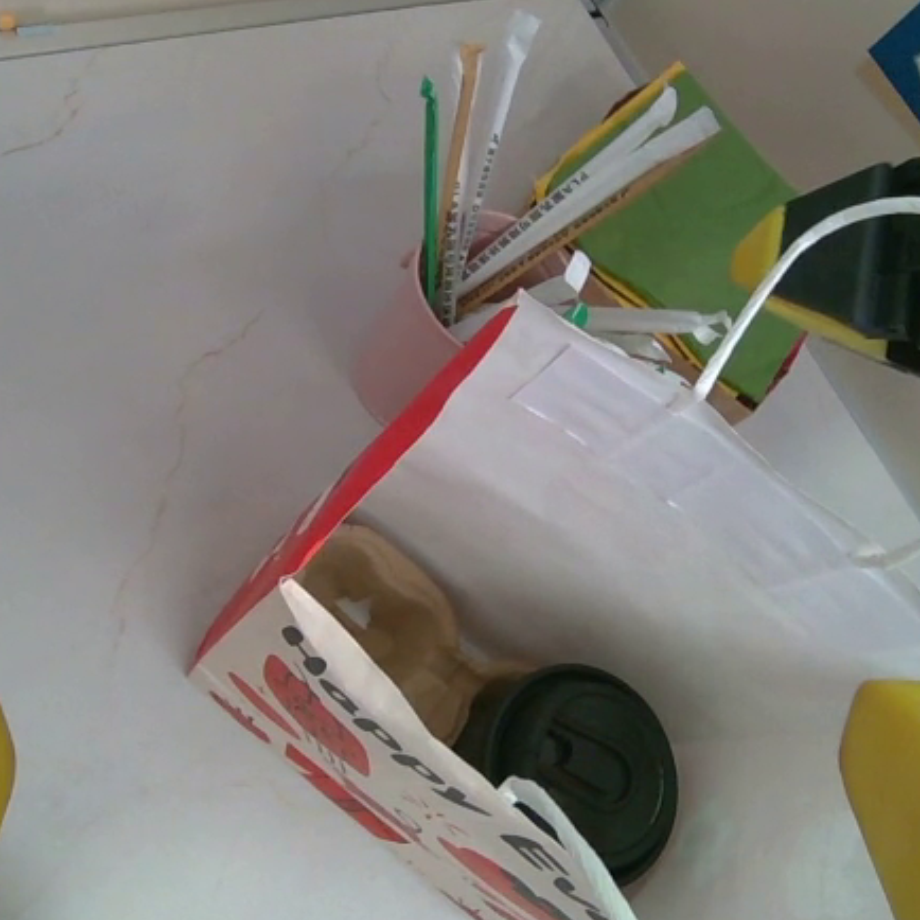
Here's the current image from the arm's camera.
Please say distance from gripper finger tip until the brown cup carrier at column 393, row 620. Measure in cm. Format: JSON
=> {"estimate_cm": 35}
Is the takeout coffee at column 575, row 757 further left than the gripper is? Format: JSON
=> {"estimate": false}
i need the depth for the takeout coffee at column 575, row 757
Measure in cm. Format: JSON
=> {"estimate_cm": 33}
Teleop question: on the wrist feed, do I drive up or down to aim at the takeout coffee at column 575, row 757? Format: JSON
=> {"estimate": "down"}
